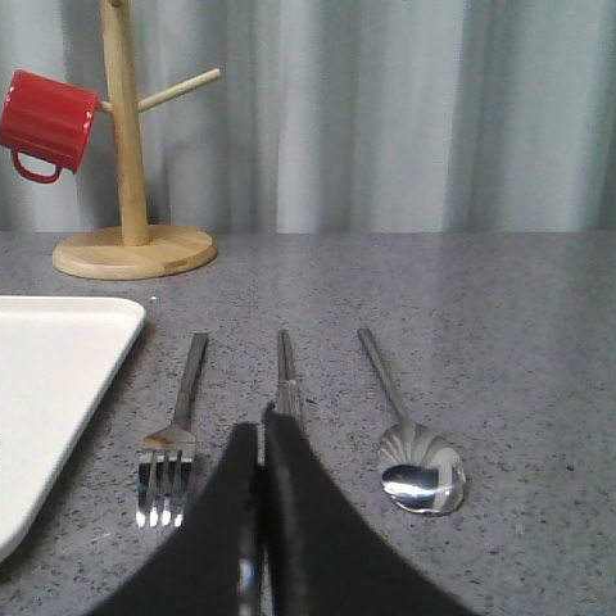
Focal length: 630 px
- In which lateral direction, left or right, does the slim utensil handle located at <199, 340> sit relative to the gripper? Use a full sentence.
- Compared with the jaws, the slim utensil handle located at <199, 340> is off to the left.
- In which lateral direction, left or right, does the fork located at <168, 454> sit relative to the gripper? Use a full sentence.
- Compared with the jaws, the fork located at <168, 454> is off to the left.
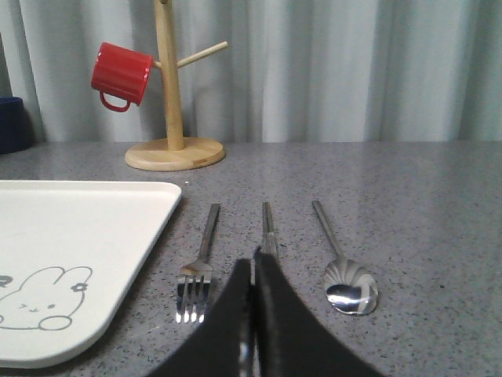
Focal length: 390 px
- In which lateral direction, left or right, does the tray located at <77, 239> sit relative to the gripper? Use a full sentence.
- Compared with the jaws, the tray is off to the left.
- In which lateral direction, left or right, does the silver spoon sit relative to the gripper? Use a full sentence.
- Compared with the jaws, the silver spoon is off to the right.
